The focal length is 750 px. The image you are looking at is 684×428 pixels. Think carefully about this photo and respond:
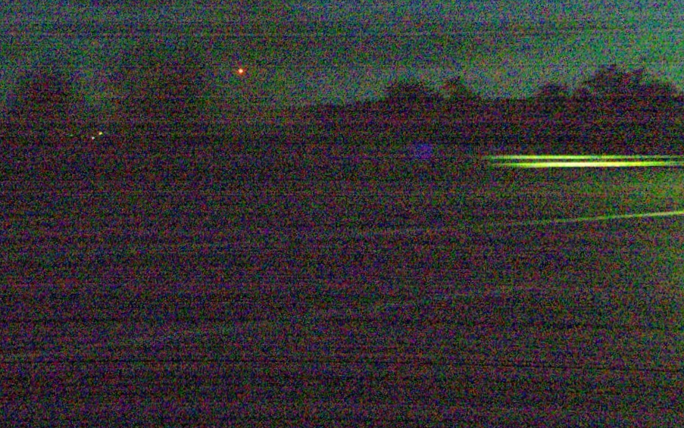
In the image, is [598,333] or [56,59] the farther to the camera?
[56,59]

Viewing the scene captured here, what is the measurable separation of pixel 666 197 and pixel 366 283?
1425 cm

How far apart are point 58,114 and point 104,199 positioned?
85.7ft

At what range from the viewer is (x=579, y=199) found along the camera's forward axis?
17.4 m

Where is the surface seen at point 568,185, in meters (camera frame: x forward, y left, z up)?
(17.38, -4.78, 0.66)

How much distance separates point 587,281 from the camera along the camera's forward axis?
878cm

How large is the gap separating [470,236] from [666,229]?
4.24m

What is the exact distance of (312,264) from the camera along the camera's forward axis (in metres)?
8.78

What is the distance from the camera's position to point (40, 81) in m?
33.7

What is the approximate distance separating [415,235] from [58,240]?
534cm

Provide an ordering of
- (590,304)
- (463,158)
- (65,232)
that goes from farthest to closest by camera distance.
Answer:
(463,158), (65,232), (590,304)

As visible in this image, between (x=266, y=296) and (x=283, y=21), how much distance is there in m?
7.36

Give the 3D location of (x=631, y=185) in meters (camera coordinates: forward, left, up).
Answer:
(19.03, -6.60, 0.70)

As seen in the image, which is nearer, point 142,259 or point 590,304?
point 590,304

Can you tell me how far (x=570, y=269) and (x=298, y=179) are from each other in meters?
4.53

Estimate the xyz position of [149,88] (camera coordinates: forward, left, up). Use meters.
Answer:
(37.34, 9.92, 6.21)

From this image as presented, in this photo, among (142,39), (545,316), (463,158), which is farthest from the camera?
(142,39)

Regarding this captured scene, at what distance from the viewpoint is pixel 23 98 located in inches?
1299

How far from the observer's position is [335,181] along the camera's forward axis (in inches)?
509

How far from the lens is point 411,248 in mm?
10379

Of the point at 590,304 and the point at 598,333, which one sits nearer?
the point at 598,333

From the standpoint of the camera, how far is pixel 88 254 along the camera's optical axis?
8637mm

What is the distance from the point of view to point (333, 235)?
11361 millimetres
